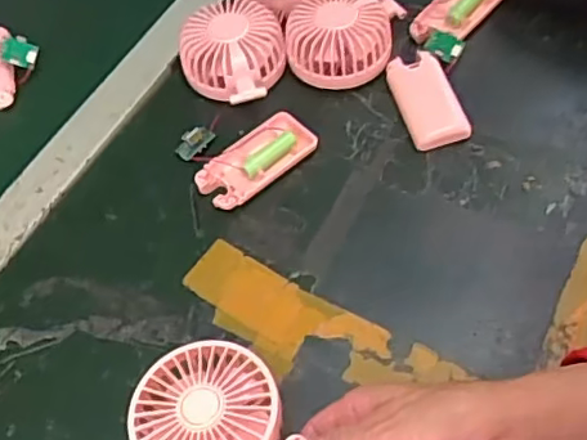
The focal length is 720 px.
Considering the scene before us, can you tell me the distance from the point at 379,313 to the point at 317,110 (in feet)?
0.64

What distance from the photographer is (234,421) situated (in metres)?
0.41

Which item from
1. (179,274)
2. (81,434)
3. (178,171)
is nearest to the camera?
(81,434)

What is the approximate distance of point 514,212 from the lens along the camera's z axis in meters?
0.53

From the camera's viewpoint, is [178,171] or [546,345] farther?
[178,171]

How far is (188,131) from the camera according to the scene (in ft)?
1.89

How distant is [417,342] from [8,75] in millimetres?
411

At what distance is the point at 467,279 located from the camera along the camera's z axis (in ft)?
1.63

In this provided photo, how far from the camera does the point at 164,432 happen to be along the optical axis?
0.41 metres

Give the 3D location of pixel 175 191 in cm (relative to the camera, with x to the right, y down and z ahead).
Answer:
(-9.2, -2.2, 56.1)

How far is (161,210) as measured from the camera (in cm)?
55.4

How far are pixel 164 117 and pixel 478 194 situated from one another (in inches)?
10.34

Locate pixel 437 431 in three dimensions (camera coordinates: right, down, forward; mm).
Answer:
(74, 109, 365)

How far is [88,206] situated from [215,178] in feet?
0.33

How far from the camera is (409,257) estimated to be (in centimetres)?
50.8

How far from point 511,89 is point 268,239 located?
9.43 inches

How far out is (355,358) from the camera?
18.45 inches

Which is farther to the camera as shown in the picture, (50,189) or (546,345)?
(50,189)

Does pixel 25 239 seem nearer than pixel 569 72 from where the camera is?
Yes

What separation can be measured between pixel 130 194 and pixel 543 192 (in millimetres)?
316

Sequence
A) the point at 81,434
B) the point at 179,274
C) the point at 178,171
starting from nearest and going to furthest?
the point at 81,434, the point at 179,274, the point at 178,171

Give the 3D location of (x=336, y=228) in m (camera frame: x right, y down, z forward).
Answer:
(0.032, 0.006, 0.523)

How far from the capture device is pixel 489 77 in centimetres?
59.5
